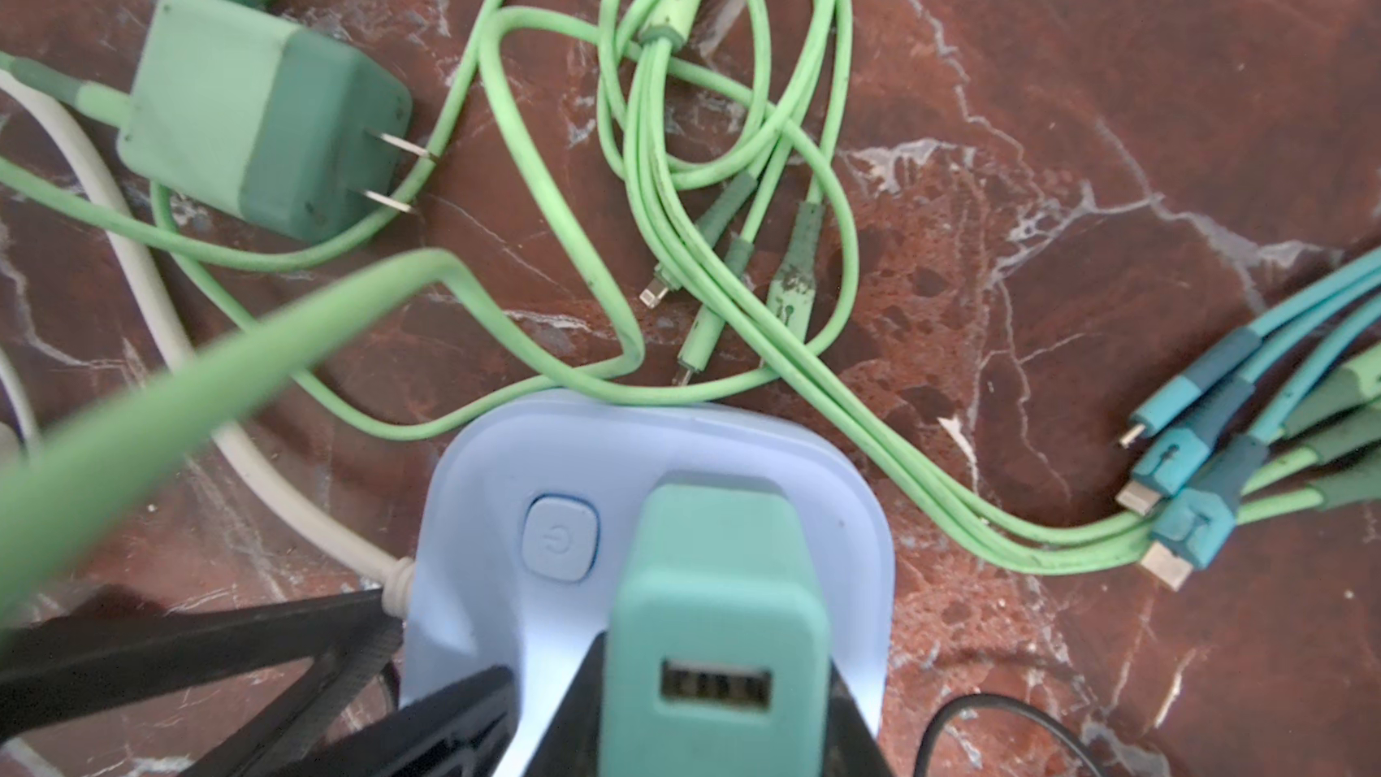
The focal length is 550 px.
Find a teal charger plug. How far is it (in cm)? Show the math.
Pixel: (720, 632)
Edge pixels: (606, 652), (830, 669)
Span in pixels = √((830 - 606)² + (669 - 652)²) = 225 px
Actual span ≈ 2.6 cm
Distance = focal length · actual span / span in pixels = 550 · 2.6 / 225 = 6.4 cm
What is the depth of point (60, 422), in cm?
14.9
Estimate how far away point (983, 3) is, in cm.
13.4
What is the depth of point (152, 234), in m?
0.134
